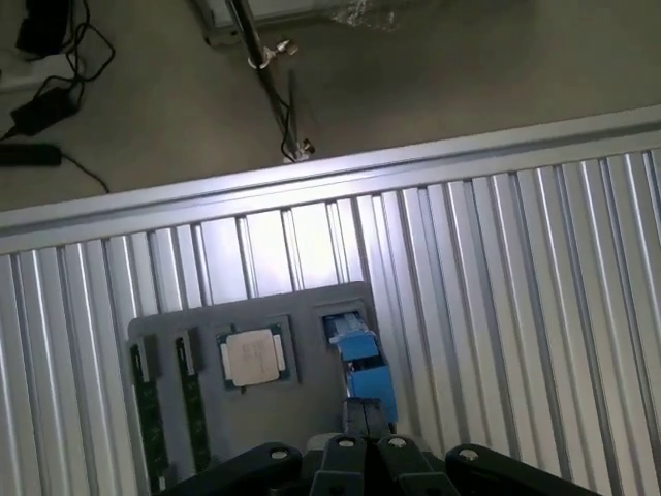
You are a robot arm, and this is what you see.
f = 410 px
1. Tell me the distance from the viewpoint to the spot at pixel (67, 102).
119.5 centimetres.
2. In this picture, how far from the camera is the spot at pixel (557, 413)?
34.7 centimetres.
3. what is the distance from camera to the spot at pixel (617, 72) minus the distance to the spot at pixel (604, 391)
87.9 centimetres.
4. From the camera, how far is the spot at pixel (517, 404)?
34.6 centimetres.
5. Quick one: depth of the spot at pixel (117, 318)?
35.1 centimetres.
